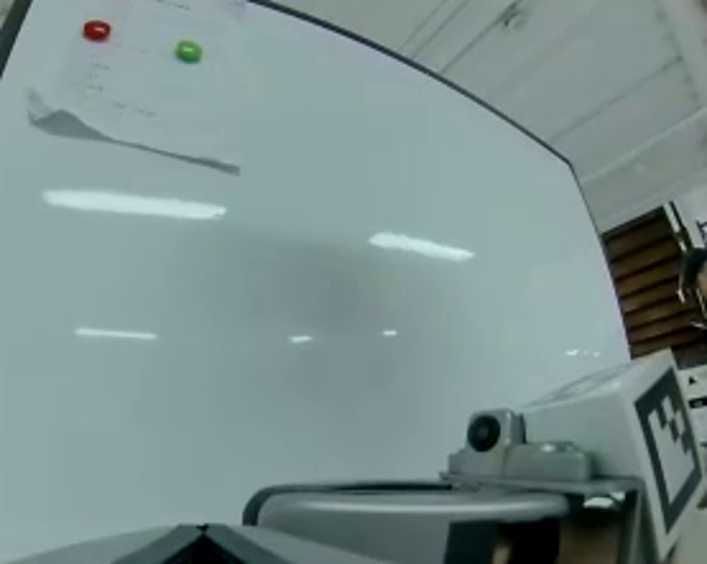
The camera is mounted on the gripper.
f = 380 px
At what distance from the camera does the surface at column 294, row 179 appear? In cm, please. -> 38.6cm or so.
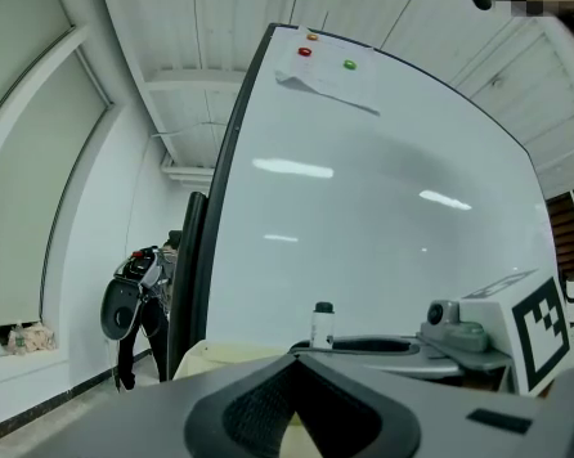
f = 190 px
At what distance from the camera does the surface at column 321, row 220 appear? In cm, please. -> 24.2cm or so.
